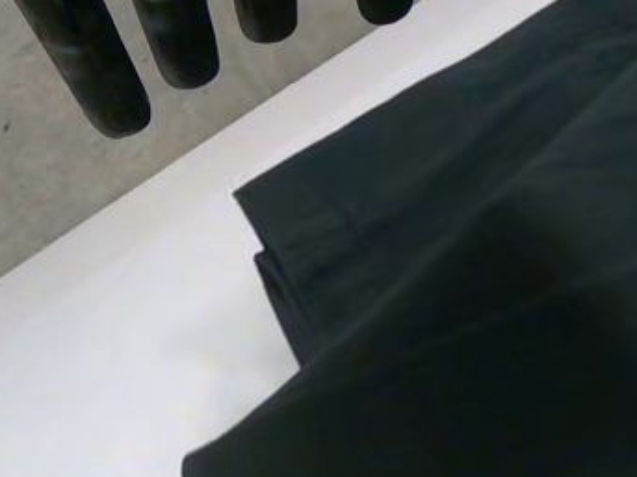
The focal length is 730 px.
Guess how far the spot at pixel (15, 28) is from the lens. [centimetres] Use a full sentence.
The spot at pixel (15, 28) sits 64.1 centimeters from the camera.
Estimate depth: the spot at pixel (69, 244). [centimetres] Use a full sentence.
In camera coordinates, the spot at pixel (69, 244) has a depth of 65.8 centimeters.
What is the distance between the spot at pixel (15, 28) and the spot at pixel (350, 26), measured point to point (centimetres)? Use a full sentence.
The spot at pixel (15, 28) and the spot at pixel (350, 26) are 29.8 centimeters apart.
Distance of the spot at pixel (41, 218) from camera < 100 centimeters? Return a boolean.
True
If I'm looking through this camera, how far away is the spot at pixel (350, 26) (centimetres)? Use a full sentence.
Seen from the camera, the spot at pixel (350, 26) lies at a depth of 74.2 centimeters.
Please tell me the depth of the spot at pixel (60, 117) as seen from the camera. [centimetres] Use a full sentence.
The spot at pixel (60, 117) has a depth from the camera of 66.9 centimeters.
